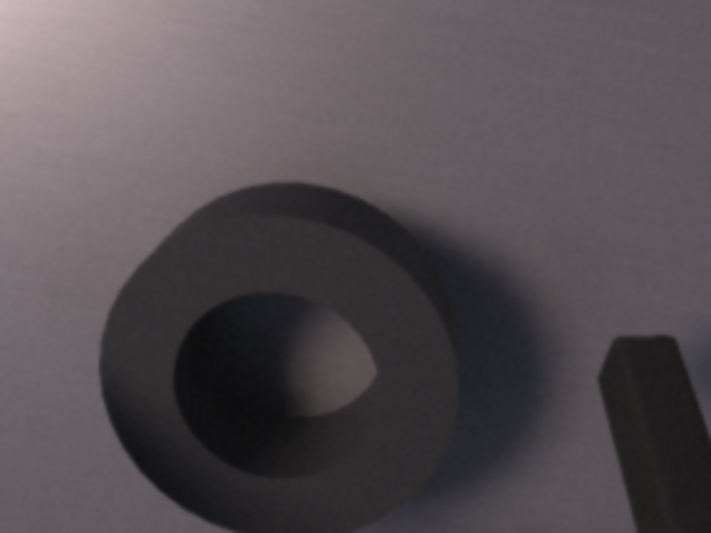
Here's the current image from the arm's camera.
<question>What's the distance to the spot at (184, 479) from the camera position?
1: 4.7 centimetres
2: 7.8 centimetres
3: 13.1 centimetres
4: 2.8 centimetres</question>
<answer>3</answer>
<question>Estimate depth: the spot at (38, 127).
1: 23.6 centimetres
2: 13.2 centimetres</question>
<answer>2</answer>
<question>Give the depth of the spot at (424, 249) relative to the camera.
1: 48.4 centimetres
2: 7.1 centimetres
3: 25.5 centimetres
4: 13.4 centimetres</question>
<answer>4</answer>
<question>Which of these two is further from the camera: the spot at (11, 430), the spot at (600, 3)?
1: the spot at (11, 430)
2: the spot at (600, 3)</question>
<answer>1</answer>
<question>In this picture, how far from the camera is the spot at (157, 63)?
1: 23.1 centimetres
2: 12.7 centimetres</question>
<answer>2</answer>
<question>Depth estimate for the spot at (610, 169), please.
1: 7.3 centimetres
2: 12.7 centimetres</question>
<answer>2</answer>
